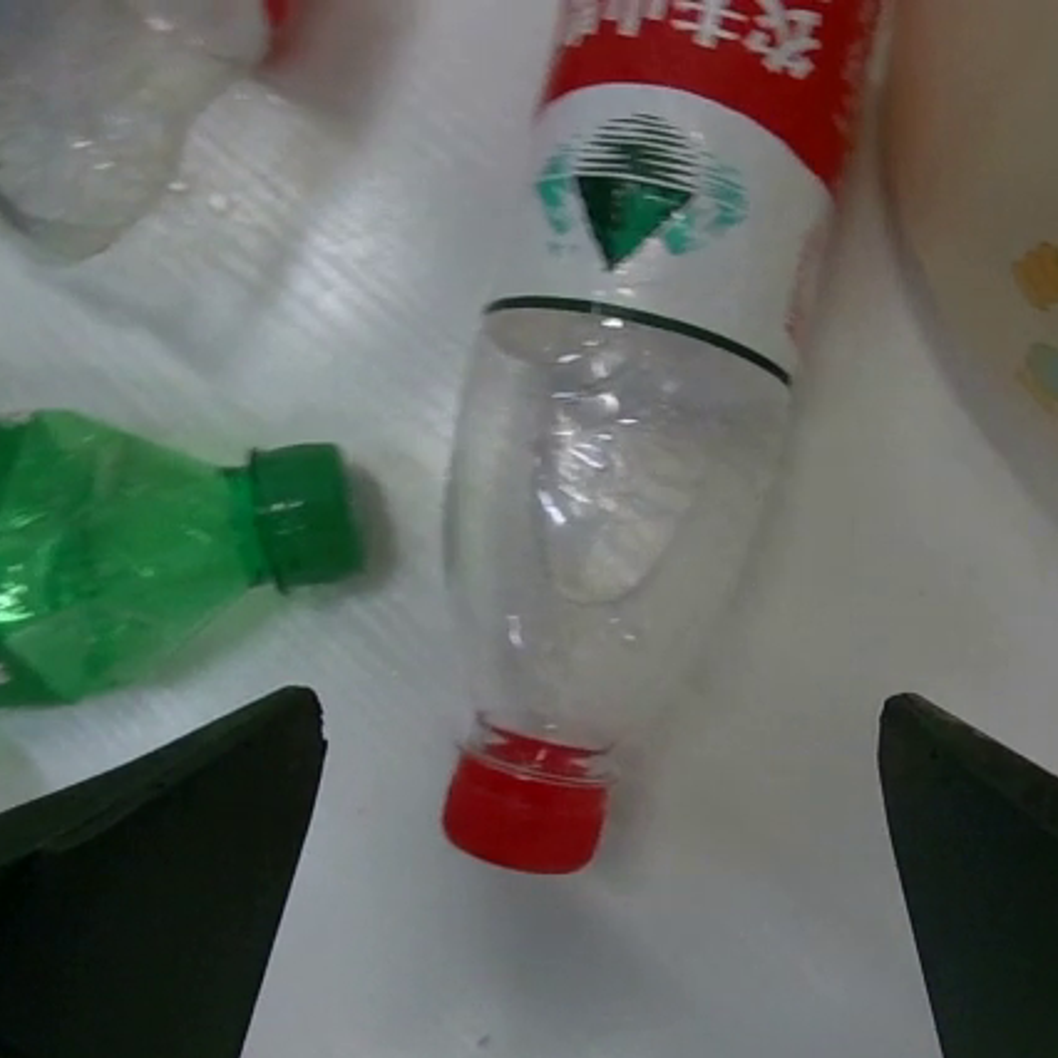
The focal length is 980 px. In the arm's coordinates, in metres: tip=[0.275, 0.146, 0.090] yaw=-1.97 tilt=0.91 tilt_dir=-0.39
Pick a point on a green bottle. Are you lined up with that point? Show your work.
Green bottle: at (23, 560)
Where the gripper would land if lowered vertically: (606, 697)
Gap right in the image ≈ -0.109 m
Gap up in the image ≈ 0.025 m
Image right, in the arm's axes = (cos(yaw), sin(yaw)) = (cos(-1.97), sin(-1.97)) = (-0.389, -0.921)
Image up, in the arm's axes = (-sin(yaw), cos(yaw)) = (0.921, -0.389)
Move = gap right × image right + gap up × image up = -0.109 × (-0.389, -0.921) + 0.025 × (0.921, -0.389) = (0.065, 0.091) m
New position = tip + move = (0.275, 0.146) + (0.065, 0.091) = (0.340, 0.237) m
Length of the move = √(0.065² + 0.091²) = 0.112 m
Lined up (within 0.02 m)? 0.112 ≥ 0.02, so no
